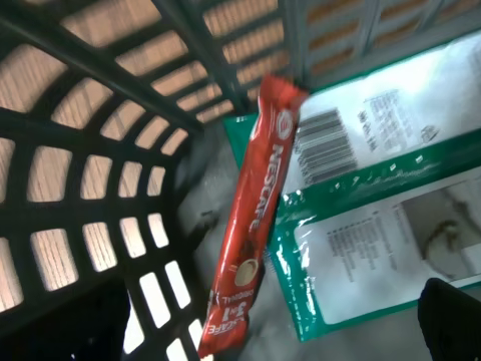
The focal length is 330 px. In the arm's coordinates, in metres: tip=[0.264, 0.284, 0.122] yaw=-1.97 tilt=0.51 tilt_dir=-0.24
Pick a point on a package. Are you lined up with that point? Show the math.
Package: at (436, 190)
Where the gripper would land: (283, 246)
Offset right in the image: about 0.086 m
Offset up in the image: about 0.034 m
Image right, in the arm's axes = (cos(yaw), sin(yaw)) = (cos(-1.97), sin(-1.97)) = (-0.389, -0.921)
Image up, in the arm's axes = (-sin(yaw), cos(yaw)) = (0.921, -0.389)
Move = offset right * image right + offset up * image up = 0.086 * (-0.389, -0.921) + 0.034 * (0.921, -0.389) = (-0.002, -0.092) m
Goal = tip + move = (0.264, 0.284) + (-0.002, -0.092) = (0.262, 0.192) m
Length of the move = sqrt((-0.002)^2 + (-0.092)^2) = 0.092 m
Lined up (within 0.02 m)? 0.092 >= 0.02, so no
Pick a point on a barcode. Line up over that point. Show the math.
Barcode: at (323, 146)
Where the gripper would land: (283, 246)
Offset right in the image: about 0.023 m
Offset up in the image: about 0.059 m
Image right, in the arm's axes = (cos(yaw), sin(yaw)) = (cos(-1.97), sin(-1.97)) = (-0.389, -0.921)
Image up, in the arm's axes = (-sin(yaw), cos(yaw)) = (0.921, -0.389)
Move = offset right * image right + offset up * image up = 0.023 * (-0.389, -0.921) + 0.059 * (0.921, -0.389) = (0.045, -0.044) m
Goal = tip + move = (0.264, 0.284) + (0.045, -0.044) = (0.309, 0.240) m
Length of the move = sqrt(0.045^2 + (-0.044)^2) = 0.063 m
Lined up before moving (within 0.02 m)? 0.063 >= 0.02, so no
